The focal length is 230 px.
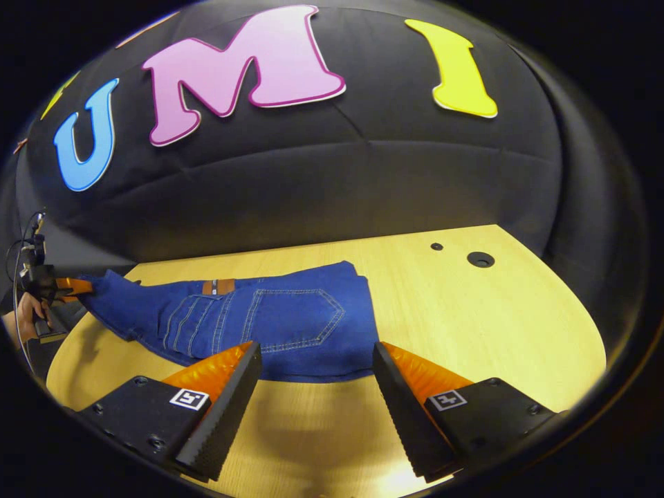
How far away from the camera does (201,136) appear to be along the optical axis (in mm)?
297

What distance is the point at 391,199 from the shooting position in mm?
412

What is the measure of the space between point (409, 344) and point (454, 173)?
1.169 feet

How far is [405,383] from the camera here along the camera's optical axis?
0.09 m

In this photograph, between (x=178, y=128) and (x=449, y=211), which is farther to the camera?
(x=449, y=211)

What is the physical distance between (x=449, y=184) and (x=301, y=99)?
1.061 ft

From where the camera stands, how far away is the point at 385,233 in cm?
47.4

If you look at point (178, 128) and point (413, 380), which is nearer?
point (413, 380)

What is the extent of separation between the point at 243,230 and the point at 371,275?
0.30 meters

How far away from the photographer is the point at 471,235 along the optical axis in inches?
16.53

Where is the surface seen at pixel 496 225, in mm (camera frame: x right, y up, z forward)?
(407, 69, 435)

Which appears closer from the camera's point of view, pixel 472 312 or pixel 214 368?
pixel 214 368

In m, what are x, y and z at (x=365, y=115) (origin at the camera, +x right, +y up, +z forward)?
(0.060, 0.250, 0.301)

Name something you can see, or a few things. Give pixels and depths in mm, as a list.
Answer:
- wooden table (492, 325): 219 mm

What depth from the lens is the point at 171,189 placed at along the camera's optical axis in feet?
1.20

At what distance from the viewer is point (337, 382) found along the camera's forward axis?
19.5 cm

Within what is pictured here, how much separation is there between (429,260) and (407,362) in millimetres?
301

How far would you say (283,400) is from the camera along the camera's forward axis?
17.9cm
